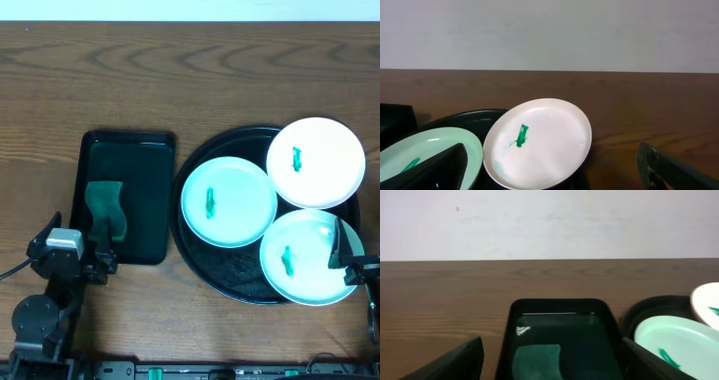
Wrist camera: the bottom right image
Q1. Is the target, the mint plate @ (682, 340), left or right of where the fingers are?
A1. right

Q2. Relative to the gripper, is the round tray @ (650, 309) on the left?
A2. Nope

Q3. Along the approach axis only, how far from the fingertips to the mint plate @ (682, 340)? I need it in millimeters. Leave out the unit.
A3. 163

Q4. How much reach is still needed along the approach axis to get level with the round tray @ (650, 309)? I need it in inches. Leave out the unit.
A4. 10.0

